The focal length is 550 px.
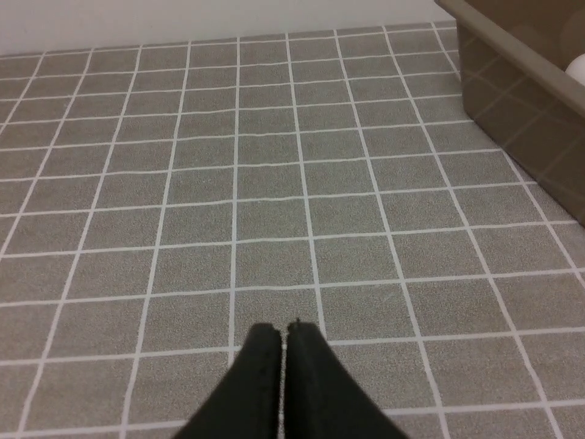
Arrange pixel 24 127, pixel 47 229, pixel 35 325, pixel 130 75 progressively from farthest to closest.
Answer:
pixel 130 75
pixel 24 127
pixel 47 229
pixel 35 325

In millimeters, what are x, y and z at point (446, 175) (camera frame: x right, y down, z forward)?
(104, -30, 378)

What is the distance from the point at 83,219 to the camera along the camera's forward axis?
349 mm

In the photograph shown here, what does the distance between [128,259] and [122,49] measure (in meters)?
0.286

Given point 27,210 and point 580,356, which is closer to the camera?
point 580,356

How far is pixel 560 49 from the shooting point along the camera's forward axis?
0.446 meters

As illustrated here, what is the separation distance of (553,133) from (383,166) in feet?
0.351

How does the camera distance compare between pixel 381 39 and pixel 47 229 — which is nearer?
pixel 47 229

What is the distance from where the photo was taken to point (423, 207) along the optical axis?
0.354 meters

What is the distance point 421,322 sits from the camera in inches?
11.32

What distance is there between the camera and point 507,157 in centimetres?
39.0

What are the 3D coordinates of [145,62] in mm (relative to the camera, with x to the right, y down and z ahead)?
(-136, -145, 508)

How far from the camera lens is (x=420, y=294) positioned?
301mm

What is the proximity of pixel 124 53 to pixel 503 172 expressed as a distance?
35.8cm

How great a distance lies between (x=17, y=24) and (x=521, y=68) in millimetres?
448

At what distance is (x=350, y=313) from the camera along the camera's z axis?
292 mm

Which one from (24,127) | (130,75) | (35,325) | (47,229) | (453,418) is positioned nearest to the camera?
(453,418)

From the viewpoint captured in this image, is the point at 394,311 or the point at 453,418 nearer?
the point at 453,418

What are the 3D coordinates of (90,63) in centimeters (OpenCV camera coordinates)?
(-18.8, -14.5, 50.8)

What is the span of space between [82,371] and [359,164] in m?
0.223

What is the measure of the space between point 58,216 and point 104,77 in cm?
18.6

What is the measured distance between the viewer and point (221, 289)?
1.001 feet

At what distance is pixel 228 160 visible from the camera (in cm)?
39.3
